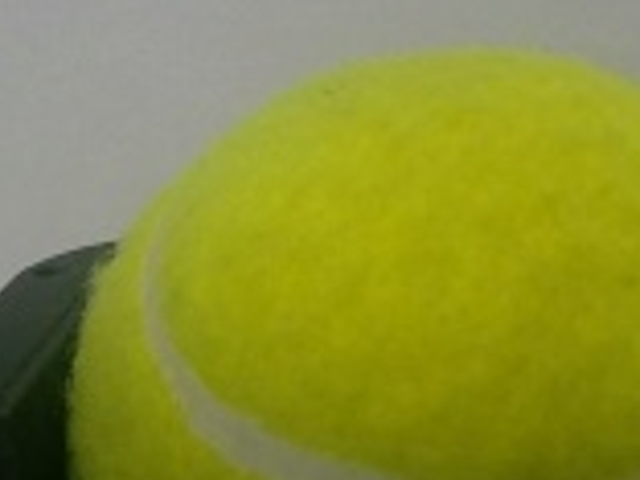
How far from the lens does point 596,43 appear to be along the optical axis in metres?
0.127

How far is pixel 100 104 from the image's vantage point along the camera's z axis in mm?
147

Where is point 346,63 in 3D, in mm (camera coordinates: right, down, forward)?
(4, -26, 137)

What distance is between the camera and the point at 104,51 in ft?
0.494

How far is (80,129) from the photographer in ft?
0.479

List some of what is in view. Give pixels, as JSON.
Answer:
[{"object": "tennis ball", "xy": [469, 424]}]

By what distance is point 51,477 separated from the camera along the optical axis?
0.080m

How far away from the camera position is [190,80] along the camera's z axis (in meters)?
0.144

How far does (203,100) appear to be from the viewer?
0.464 feet

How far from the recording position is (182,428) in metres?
0.063
